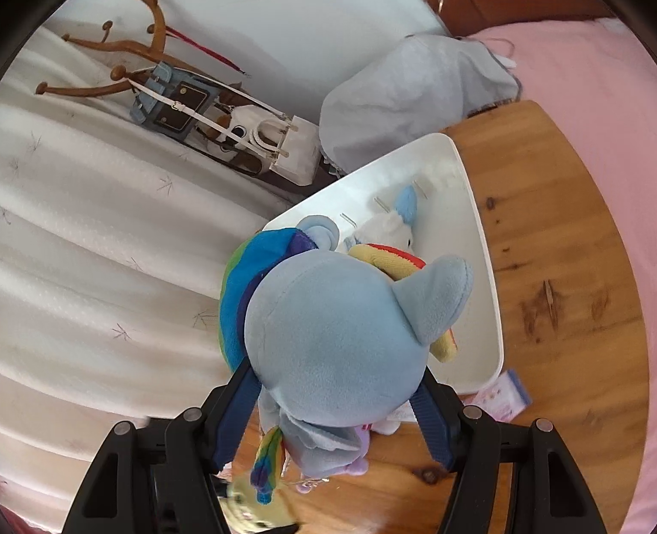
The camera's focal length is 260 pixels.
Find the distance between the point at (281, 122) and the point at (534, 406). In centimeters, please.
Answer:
82.9 centimeters
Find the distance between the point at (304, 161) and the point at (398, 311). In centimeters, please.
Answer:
71.6 centimeters
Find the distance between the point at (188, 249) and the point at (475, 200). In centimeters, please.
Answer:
56.9 centimeters
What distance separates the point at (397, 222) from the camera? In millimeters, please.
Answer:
266 millimeters
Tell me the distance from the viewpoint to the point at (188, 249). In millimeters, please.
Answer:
547 millimeters
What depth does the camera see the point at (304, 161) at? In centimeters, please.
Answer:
72.0 centimeters
